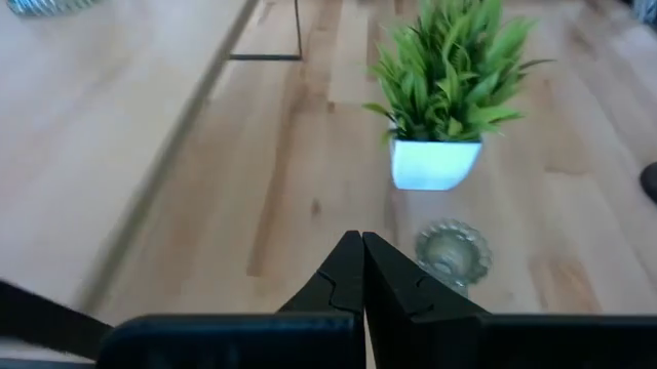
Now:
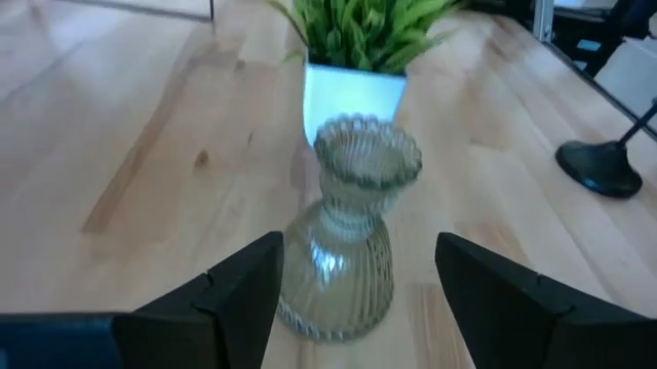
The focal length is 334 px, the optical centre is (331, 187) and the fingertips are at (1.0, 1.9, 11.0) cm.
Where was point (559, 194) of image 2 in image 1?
[639, 223]
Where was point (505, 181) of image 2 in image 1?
[580, 213]
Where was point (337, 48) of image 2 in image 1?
[420, 125]
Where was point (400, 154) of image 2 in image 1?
[476, 250]
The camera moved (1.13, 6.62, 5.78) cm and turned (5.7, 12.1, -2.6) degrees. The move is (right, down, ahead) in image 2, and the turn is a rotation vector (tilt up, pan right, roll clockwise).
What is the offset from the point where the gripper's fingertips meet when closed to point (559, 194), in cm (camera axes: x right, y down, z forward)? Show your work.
In image 1: (639, 223)
Lens distortion: small
Without the rotation = (639, 223) rotated by (-5.7, -12.1, 2.6) degrees = (530, 260)
Disparity in y = 260 - 194 = 66 px
Pixels from centre = 260 - 187 = 73 px
Depth = (focal length * move down - pixels from centre * move ahead) / disparity = (334 * 6.62 - 73 * 5.78) / 66 = (2211.08 - 421.94) / 66 = 1789.14 / 66 = 27.1 cm
Right of the camera: about 18.8 cm
Down from the camera: about 0.5 cm
From the fingertips = (right, down, depth) - fingertips = (18.8, 0.5, 27.1) - (1.0, 1.9, 11.0) = (17.8, -1.4, 16.1) cm
If I closed now, would that point be between the fingertips? no
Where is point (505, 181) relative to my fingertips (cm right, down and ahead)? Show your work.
In image 1: (580, 213)
Lens distortion: small
Without the rotation = (580, 213) rotated by (-5.7, -12.1, 2.6) degrees = (484, 250)
Disparity in y = 250 - 181 = 69 px
Pixels from centre = 250 - 187 = 63 px
Depth = (focal length * move down - pixels from centre * move ahead) / disparity = (334 * 6.62 - 63 * 5.78) / 69 = (2211.08 - 364.14) / 69 = 1846.94 / 69 = 26.8 cm
Right of the camera = (x - centre x) * depth / focal length = (505 - 331) * 26.8 / 334 = 14.0 cm
Down from the camera = (y - centre y) * depth / focal length = (181 - 187) * 26.8 / 334 = -0.5 cm
From the fingertips = (right, down, depth) - fingertips = (14.0, -0.5, 26.8) - (1.0, 1.9, 11.0) = (13.0, -2.4, 15.8) cm
If I closed now, would that point be between the fingertips? no
